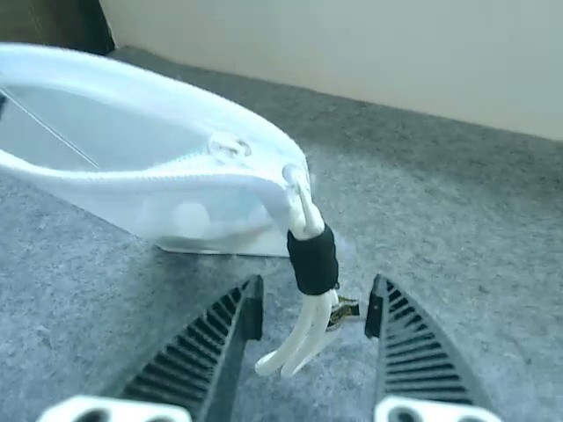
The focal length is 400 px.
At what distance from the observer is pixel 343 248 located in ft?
1.000

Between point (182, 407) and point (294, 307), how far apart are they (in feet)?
0.637

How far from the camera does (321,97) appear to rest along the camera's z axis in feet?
1.610

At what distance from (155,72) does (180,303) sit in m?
0.428

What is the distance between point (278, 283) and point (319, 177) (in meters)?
0.127

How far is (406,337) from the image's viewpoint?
3.81 inches

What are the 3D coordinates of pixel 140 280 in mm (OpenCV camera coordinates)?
(-114, 52, 299)

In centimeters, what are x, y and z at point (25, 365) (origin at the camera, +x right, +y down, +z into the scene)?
(-17.2, 9.9, 25.5)

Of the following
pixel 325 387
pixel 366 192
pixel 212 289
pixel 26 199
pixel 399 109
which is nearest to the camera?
pixel 325 387

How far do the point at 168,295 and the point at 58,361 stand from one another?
0.077 metres

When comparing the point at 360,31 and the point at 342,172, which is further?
the point at 360,31

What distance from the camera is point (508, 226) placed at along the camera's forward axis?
0.307 m

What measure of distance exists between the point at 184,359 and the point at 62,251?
29.0 cm

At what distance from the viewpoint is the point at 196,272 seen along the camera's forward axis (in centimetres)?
29.9

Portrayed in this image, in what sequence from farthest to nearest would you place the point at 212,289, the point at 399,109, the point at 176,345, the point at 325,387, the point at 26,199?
1. the point at 399,109
2. the point at 26,199
3. the point at 212,289
4. the point at 325,387
5. the point at 176,345

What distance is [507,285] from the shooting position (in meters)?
0.268

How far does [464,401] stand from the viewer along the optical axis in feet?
0.254

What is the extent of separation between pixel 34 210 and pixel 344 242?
29.1cm

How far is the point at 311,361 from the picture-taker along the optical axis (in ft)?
0.783

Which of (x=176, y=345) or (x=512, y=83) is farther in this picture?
(x=512, y=83)

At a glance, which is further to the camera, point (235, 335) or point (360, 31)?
point (360, 31)

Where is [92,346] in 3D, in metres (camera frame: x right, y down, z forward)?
(-0.130, 0.089, 0.260)

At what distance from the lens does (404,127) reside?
16.65 inches
